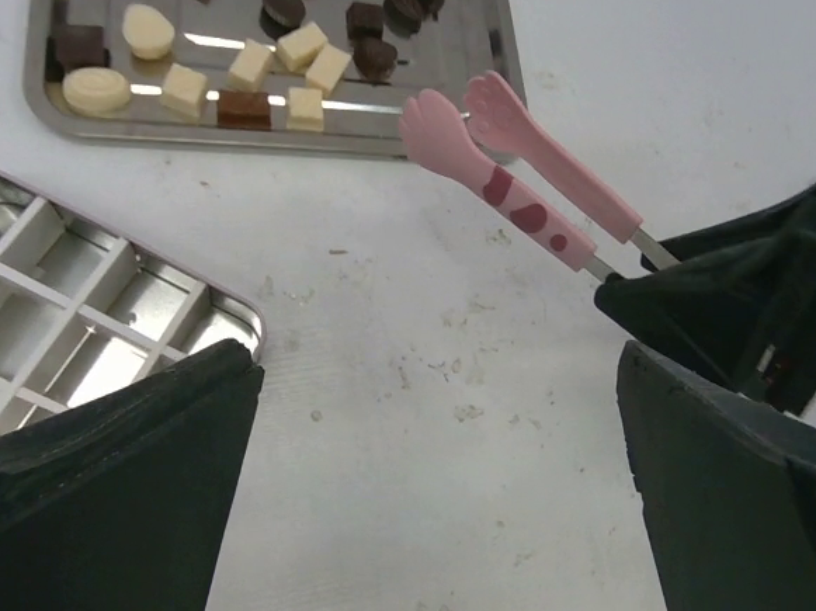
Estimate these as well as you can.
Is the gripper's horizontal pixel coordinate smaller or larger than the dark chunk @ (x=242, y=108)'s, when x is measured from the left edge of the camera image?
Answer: larger
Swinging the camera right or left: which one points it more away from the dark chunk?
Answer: right
